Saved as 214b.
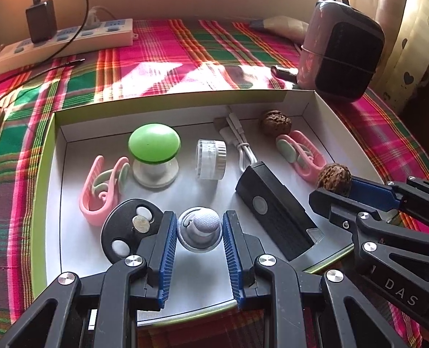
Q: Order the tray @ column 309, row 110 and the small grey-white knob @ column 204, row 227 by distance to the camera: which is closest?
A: The small grey-white knob
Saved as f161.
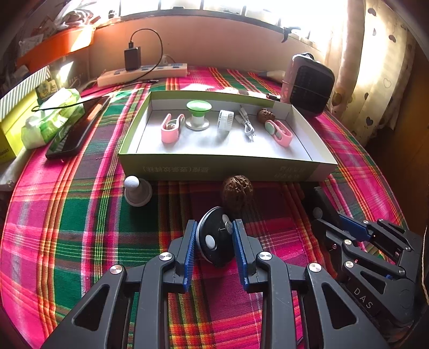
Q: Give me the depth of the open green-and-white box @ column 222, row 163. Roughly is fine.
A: 143 mm
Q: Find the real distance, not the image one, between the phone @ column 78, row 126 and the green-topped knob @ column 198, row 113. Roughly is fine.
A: 203 mm
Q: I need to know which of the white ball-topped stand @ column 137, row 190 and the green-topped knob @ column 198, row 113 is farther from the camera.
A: The green-topped knob
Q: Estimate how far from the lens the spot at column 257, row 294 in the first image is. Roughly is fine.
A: 69 mm
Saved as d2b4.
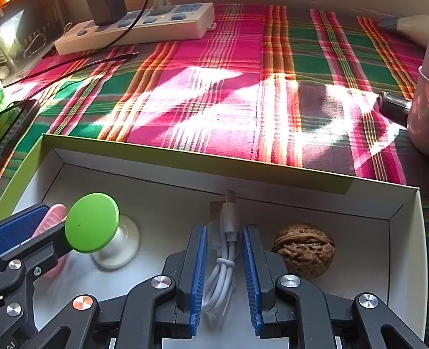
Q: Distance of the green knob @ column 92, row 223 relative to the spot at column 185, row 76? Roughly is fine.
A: 163 mm
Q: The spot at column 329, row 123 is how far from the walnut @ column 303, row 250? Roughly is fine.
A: 111 mm
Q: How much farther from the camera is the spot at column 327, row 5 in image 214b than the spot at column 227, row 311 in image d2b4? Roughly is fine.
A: 62 mm
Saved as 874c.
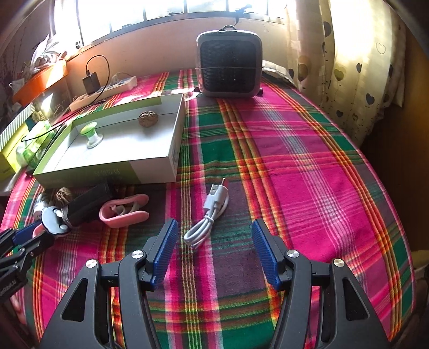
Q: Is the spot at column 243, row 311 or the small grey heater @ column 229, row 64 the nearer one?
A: The spot at column 243, row 311
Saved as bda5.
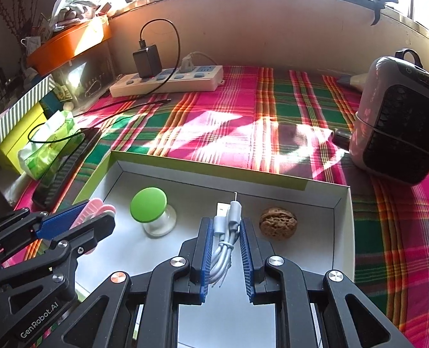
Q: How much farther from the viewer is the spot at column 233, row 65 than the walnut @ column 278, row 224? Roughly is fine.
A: 288 mm
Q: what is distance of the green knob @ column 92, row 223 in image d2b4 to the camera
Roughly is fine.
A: 116 mm
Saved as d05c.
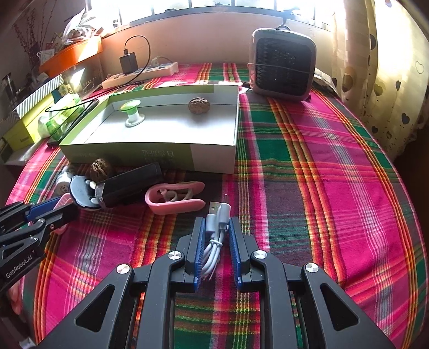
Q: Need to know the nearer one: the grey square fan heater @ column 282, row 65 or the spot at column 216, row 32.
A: The grey square fan heater @ column 282, row 65
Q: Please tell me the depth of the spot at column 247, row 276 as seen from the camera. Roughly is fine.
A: 67 mm
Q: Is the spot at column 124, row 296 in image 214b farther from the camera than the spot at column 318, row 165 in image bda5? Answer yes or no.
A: No
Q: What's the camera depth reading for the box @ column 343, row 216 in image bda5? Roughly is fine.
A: 130 mm
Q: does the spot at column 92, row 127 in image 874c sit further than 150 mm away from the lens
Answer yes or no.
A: Yes
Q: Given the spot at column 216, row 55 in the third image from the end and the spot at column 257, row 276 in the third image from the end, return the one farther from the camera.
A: The spot at column 216, row 55 in the third image from the end
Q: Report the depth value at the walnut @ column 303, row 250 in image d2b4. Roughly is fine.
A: 104 mm
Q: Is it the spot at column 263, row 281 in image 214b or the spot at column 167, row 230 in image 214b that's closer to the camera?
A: The spot at column 263, row 281 in image 214b
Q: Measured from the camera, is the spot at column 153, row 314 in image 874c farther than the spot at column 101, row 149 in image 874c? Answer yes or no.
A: No
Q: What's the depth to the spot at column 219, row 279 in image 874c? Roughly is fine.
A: 106 mm
